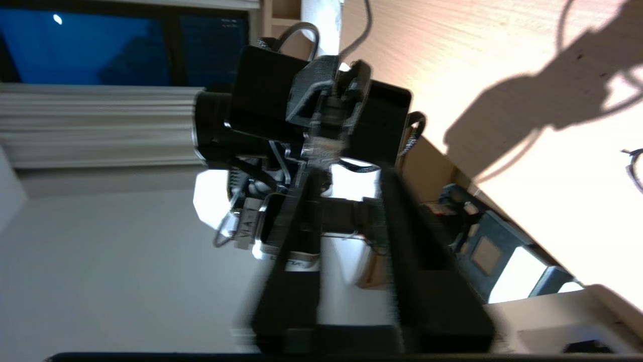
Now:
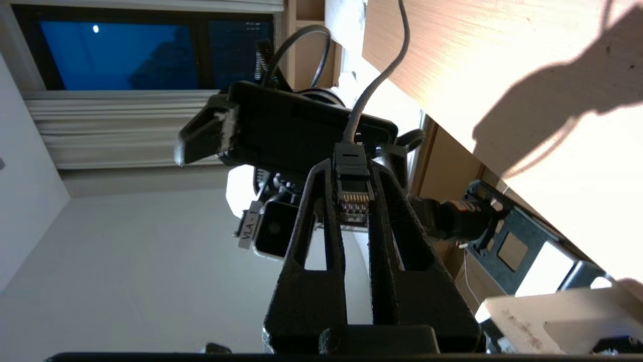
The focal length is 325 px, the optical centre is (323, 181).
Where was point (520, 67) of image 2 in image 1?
[494, 71]
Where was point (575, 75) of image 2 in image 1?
[548, 82]
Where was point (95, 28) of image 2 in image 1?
[57, 18]
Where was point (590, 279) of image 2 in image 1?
[559, 284]
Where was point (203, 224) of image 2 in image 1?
[175, 227]
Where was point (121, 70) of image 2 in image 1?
[87, 64]
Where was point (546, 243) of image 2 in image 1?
[518, 247]
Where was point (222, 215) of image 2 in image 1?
[191, 217]
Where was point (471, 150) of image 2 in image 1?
[444, 153]
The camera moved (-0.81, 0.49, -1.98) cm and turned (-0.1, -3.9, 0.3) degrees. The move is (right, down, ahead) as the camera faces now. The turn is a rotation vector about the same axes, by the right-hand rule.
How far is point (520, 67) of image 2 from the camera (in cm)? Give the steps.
Match in image 1: (494, 71)
Lens distortion: small
Without the rotation = (494, 71) rotated by (0.1, 3.9, -0.3) degrees = (523, 65)
Parallax in x = 523 - 520 = 3 px, too small to triangulate
Estimated depth ~ 48.2 cm
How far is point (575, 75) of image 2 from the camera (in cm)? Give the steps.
Match in image 1: (548, 82)
Lens distortion: small
Without the rotation = (548, 82) rotated by (0.1, 3.9, -0.3) degrees = (582, 75)
Parallax in x = 582 - 575 = 7 px, too small to triangulate
Estimated depth ~ 39.8 cm
